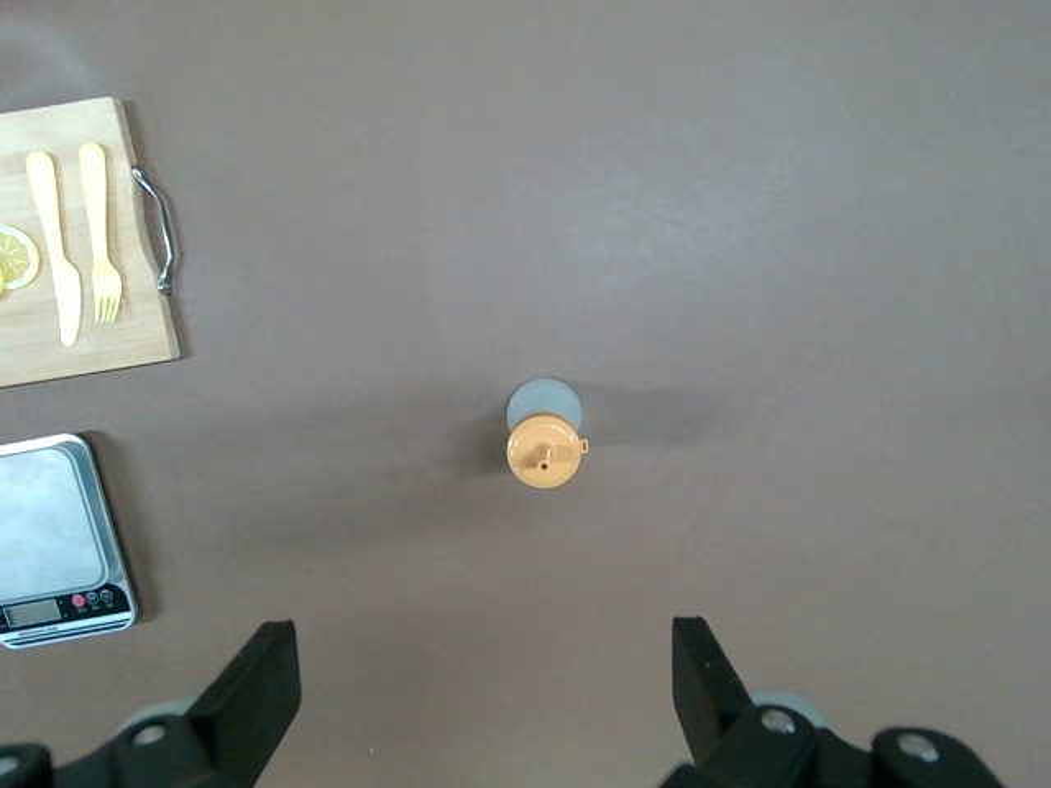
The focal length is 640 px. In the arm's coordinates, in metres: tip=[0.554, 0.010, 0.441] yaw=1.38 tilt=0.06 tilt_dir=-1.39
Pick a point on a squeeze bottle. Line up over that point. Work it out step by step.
Squeeze bottle: pixel (549, 445)
Going straight down, the gripper lands at: (533, 423)
Offset right in the image ~ 0.011 m
Offset up in the image ~ -0.015 m
Image right, in the arm's axes = (cos(yaw), sin(yaw)) = (cos(1.38), sin(1.38)) = (0.190, 0.982)
Image up, in the arm's axes = (-sin(yaw), cos(yaw)) = (-0.982, 0.190)
Move = offset right * image right + offset up * image up = 0.011 * (0.190, 0.982) + (-0.015) * (-0.982, 0.190) = (0.017, 0.008) m
New position = tip + move = (0.554, 0.010) + (0.017, 0.008) = (0.571, 0.018) m
Distance to move = sqrt(0.017**2 + 0.008**2) = 0.019 m
Lined up before moving (within 0.02 m)? 0.019 < 0.02, so yes
